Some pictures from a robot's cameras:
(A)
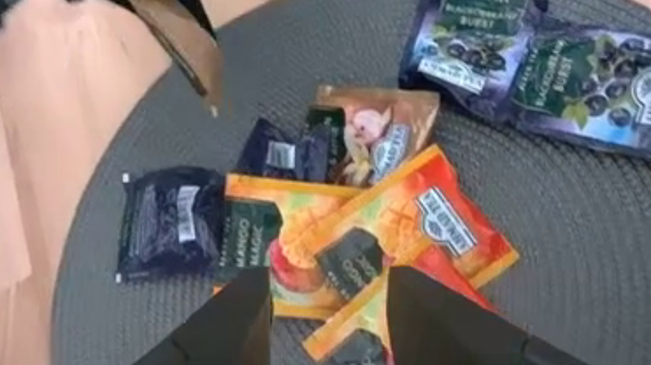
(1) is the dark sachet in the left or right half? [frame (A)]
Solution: Left.
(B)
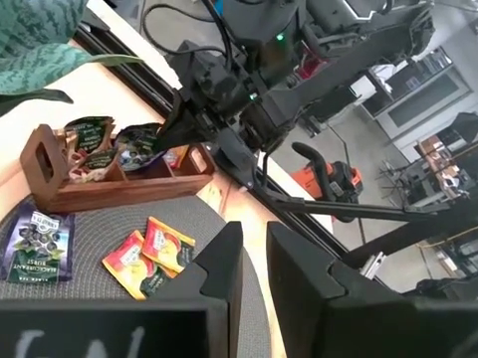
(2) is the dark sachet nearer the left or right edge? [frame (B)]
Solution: Left.
